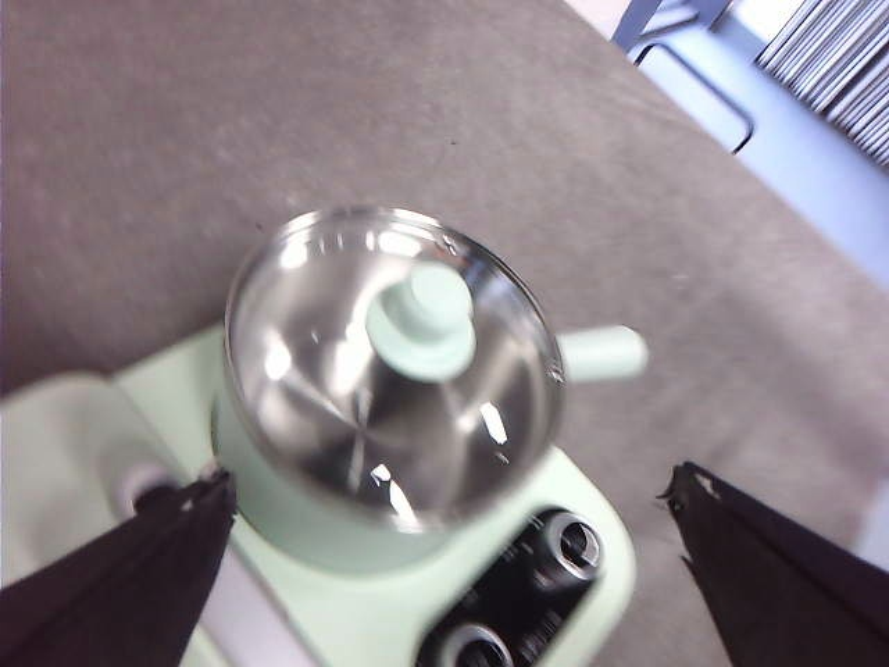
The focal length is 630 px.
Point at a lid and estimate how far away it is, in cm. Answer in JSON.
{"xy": [396, 364], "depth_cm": 25.9}
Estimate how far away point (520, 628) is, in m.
0.319
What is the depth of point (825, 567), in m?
0.082
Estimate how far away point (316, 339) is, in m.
0.277
